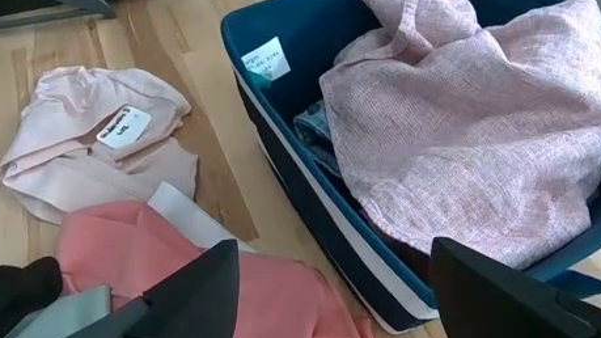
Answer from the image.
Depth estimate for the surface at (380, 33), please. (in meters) Around 0.386 meters.
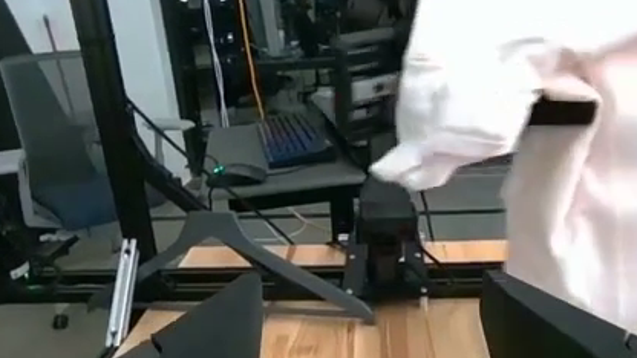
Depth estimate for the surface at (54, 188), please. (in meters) Around 2.325 meters.
